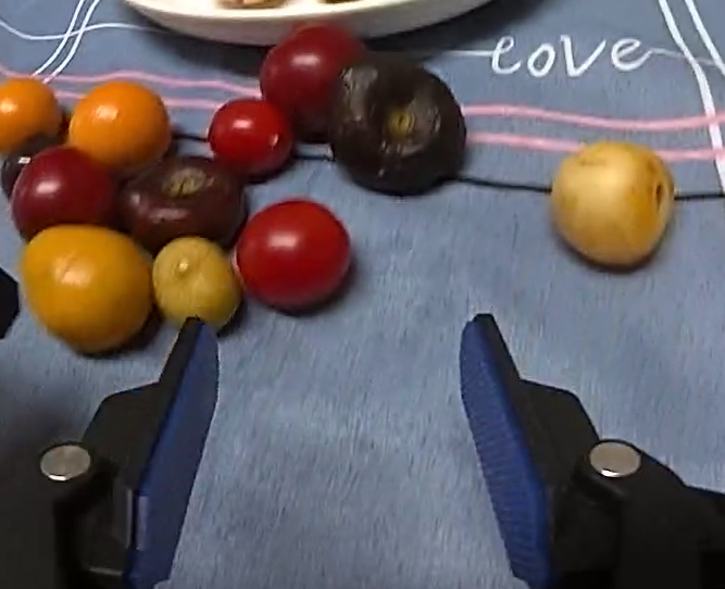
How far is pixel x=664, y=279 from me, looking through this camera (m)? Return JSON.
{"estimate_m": 0.188}
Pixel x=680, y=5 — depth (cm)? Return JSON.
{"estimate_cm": 26.2}
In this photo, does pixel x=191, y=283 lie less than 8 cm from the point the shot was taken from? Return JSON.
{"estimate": false}
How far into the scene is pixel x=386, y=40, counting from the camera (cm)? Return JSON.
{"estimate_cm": 27.6}
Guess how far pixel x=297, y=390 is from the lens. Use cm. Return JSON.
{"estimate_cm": 18.5}
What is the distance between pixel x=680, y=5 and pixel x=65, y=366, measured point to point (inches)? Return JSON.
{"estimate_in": 11.5}
